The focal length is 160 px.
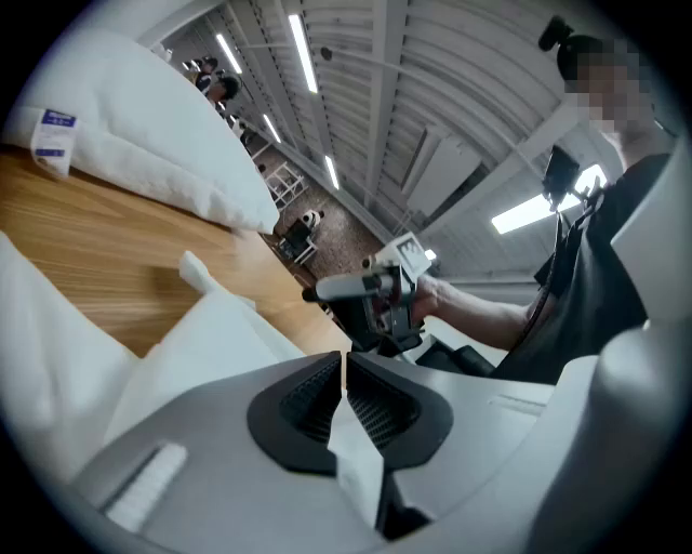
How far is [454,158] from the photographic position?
136.9 cm

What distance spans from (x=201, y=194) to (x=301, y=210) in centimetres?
518.4

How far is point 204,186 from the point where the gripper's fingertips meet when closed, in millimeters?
370

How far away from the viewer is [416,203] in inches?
101.85

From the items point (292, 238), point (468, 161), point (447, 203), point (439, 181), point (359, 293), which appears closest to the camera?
point (359, 293)

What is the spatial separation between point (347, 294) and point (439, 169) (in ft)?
7.525

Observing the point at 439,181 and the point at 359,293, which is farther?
the point at 439,181

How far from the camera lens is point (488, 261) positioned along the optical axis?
2458 mm

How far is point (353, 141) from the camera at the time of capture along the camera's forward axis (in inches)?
117.15

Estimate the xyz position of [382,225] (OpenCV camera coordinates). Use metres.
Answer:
(1.079, -1.465, 4.564)

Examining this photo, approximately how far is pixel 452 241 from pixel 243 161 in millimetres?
3669

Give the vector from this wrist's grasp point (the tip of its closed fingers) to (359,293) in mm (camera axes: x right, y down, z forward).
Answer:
(13, -28, 120)

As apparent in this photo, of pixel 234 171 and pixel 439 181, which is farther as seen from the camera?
pixel 439 181

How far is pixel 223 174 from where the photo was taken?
25.5 cm

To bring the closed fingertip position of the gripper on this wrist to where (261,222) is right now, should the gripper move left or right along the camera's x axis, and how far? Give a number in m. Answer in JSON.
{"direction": "left", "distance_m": 0.238}

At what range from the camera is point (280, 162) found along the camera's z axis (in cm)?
484.0

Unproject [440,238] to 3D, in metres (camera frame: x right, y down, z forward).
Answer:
(2.090, -0.820, 3.234)

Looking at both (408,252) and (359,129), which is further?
(359,129)

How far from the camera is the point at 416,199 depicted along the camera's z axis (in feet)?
8.167

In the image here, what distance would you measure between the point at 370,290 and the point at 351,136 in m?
3.978

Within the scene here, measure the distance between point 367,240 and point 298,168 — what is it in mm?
3445

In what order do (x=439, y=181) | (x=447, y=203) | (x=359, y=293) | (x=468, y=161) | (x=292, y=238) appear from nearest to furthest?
(x=359, y=293) < (x=468, y=161) < (x=439, y=181) < (x=447, y=203) < (x=292, y=238)

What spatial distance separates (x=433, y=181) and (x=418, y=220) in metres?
1.578

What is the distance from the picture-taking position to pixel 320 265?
482.3cm

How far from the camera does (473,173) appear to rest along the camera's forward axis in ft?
5.199

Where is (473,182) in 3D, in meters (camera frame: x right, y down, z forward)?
(1.727, -1.266, 1.691)
